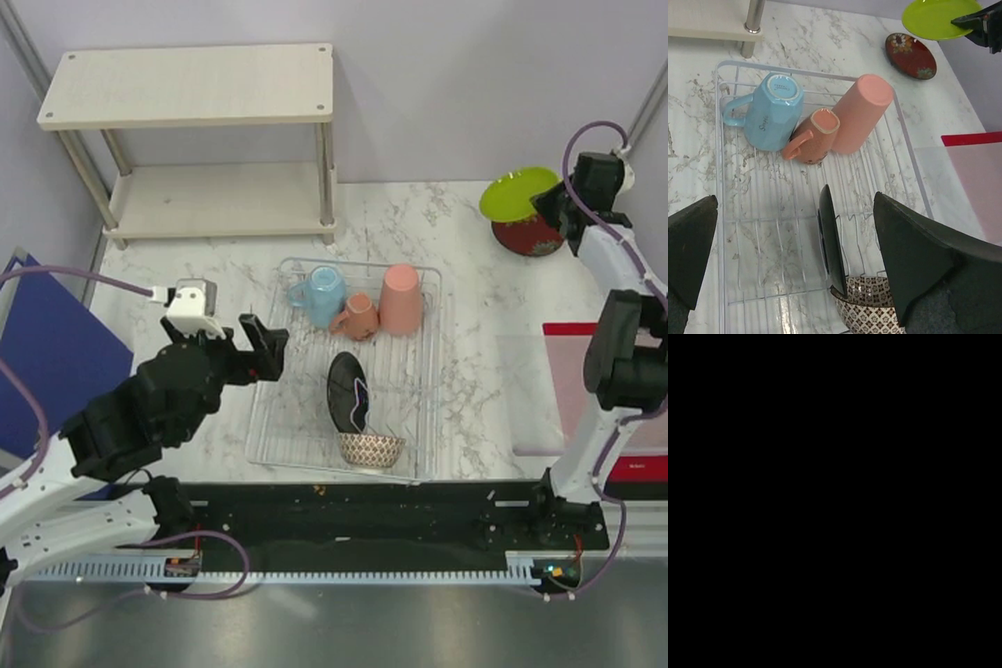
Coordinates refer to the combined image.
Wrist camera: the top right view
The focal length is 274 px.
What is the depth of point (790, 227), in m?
0.436
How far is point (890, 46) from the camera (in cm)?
70.2
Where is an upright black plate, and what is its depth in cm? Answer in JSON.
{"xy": [828, 237], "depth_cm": 31.2}
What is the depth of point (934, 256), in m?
0.083
